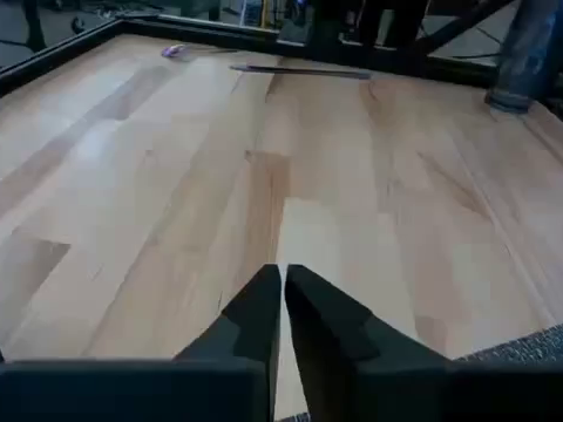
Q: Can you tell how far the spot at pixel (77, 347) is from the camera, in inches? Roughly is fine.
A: 7
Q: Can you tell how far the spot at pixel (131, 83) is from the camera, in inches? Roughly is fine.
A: 16
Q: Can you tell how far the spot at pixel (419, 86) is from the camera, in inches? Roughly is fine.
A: 21
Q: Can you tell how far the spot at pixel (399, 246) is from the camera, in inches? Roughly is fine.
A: 11
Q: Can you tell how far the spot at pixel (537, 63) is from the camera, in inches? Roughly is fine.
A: 21
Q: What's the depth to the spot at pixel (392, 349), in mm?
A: 62
